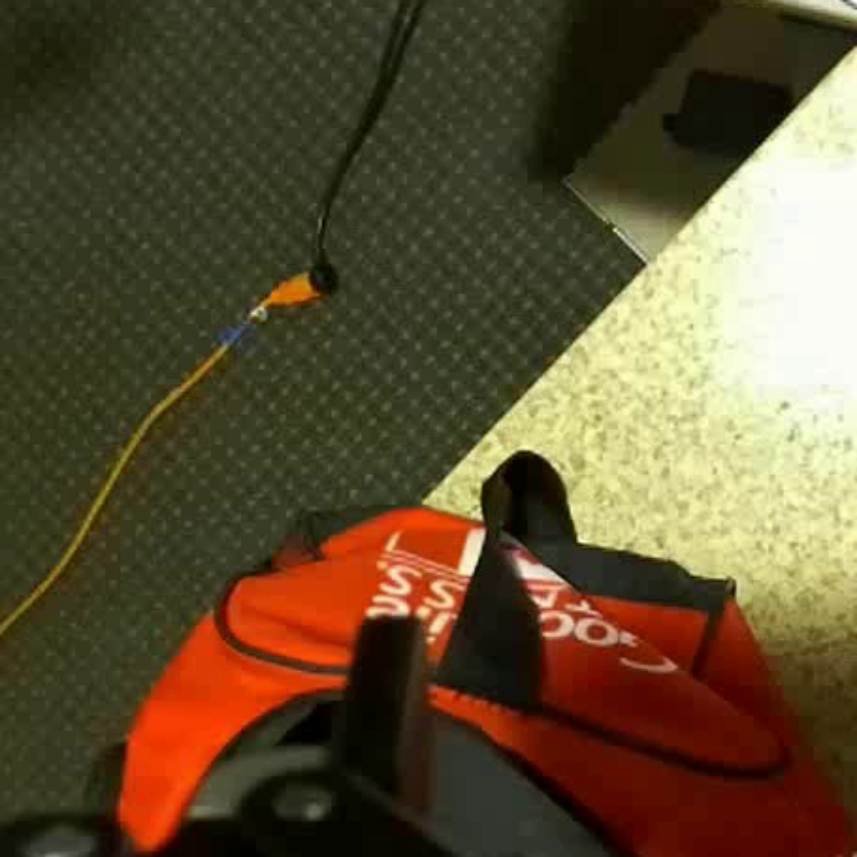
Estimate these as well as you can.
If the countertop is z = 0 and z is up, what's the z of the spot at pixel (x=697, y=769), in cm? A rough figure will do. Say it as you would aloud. Nineteen centimetres
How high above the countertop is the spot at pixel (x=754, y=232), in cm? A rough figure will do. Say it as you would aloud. Zero centimetres
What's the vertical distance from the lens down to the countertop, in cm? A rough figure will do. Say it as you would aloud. Sixty-seven centimetres
